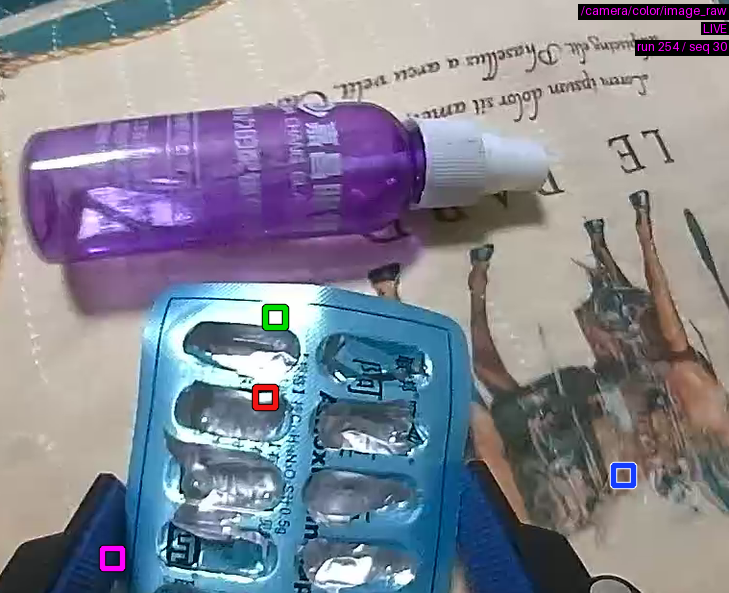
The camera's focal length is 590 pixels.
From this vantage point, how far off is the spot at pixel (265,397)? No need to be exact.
112 millimeters
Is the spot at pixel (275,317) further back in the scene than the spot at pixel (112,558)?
Yes
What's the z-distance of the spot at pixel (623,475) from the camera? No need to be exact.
139 millimeters
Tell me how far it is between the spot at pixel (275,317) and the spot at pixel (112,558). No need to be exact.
57 millimeters
